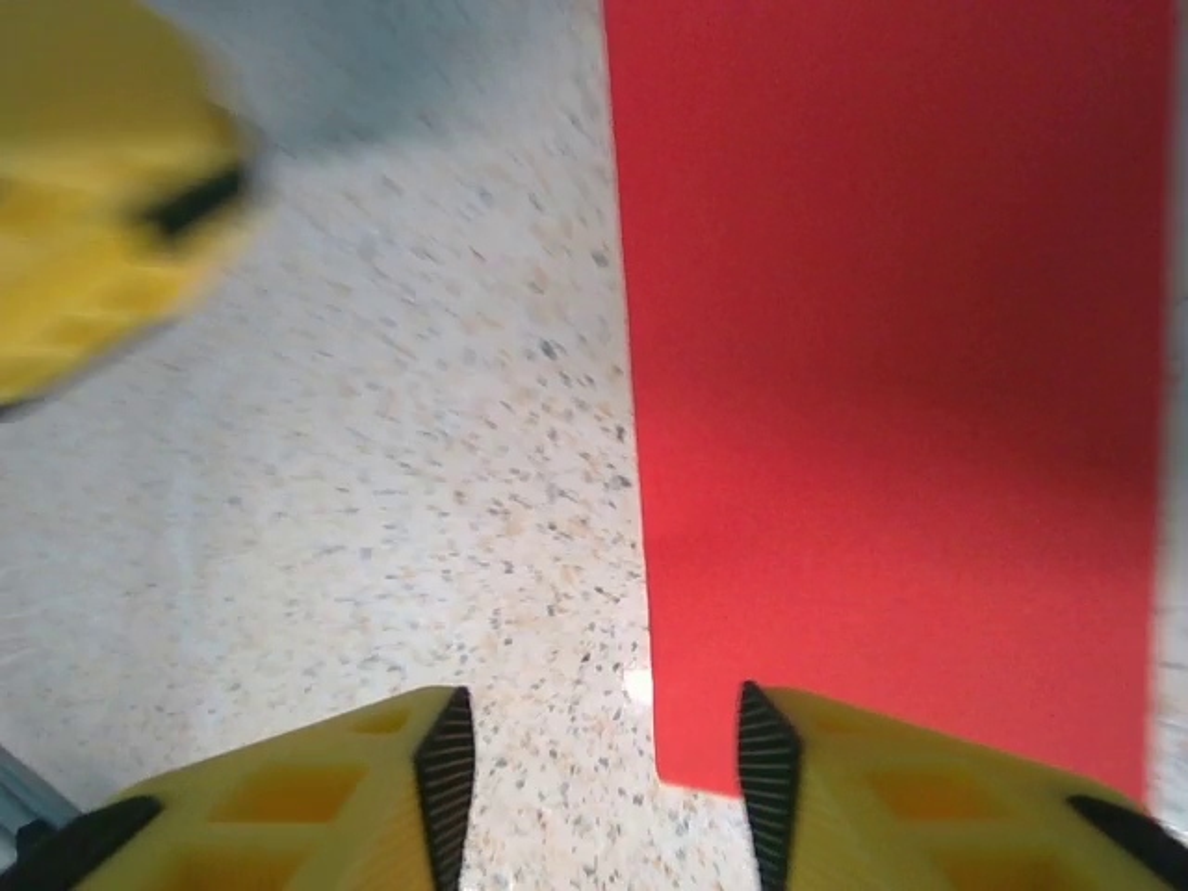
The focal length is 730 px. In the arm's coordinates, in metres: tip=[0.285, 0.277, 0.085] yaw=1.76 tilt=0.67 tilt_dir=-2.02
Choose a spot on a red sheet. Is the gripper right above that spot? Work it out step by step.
Red sheet: pixel (897, 205)
Going straight down, the gripper lands at: (794, 587)
Error right in the picture: about 0.020 m
Error up in the picture: about 0.078 m
Picture right, in the arm's axes = (cos(yaw), sin(yaw)) = (cos(1.76), sin(1.76)) = (-0.188, 0.982)
Picture up, in the arm's axes = (-sin(yaw), cos(yaw)) = (-0.982, -0.188)
Move = error right * picture right + error up * picture up = 0.020 * (-0.188, 0.982) + 0.078 * (-0.982, -0.188) = (-0.080, 0.005) m
New position = tip + move = (0.285, 0.277) + (-0.080, 0.005) = (0.205, 0.282) m
Distance to move = sqrt((-0.080)^2 + 0.005^2) = 0.080 m
Lined up (within 0.02 m)? 0.080 >= 0.02, so no
